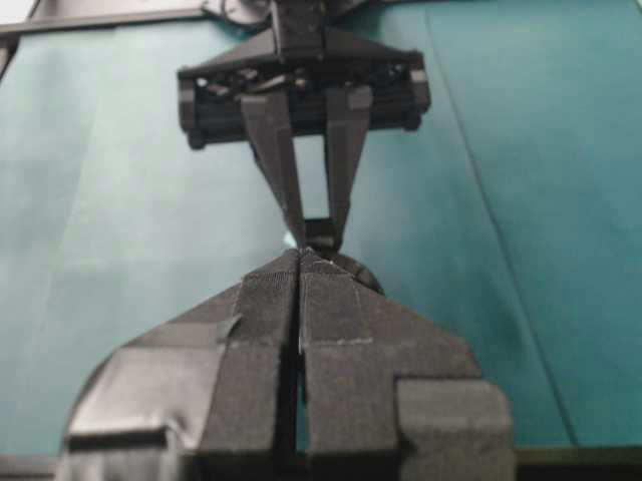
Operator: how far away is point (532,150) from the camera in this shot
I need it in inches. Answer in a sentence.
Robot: The range from the camera to point (532,150) is 21.6 in.
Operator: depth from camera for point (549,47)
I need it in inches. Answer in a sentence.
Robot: From the viewpoint of this photo, point (549,47) is 25.8 in away.
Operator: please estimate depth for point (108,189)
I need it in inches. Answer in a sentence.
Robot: Point (108,189) sits 21.4 in from the camera.
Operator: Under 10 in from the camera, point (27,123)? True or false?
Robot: False.
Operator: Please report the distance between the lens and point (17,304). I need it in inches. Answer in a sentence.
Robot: Point (17,304) sits 18.4 in from the camera.
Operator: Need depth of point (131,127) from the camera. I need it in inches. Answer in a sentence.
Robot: Looking through the camera, point (131,127) is about 23.6 in away.
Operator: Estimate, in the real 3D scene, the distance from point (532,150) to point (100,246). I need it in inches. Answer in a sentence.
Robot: Taking depth into account, point (532,150) and point (100,246) are 14.2 in apart.
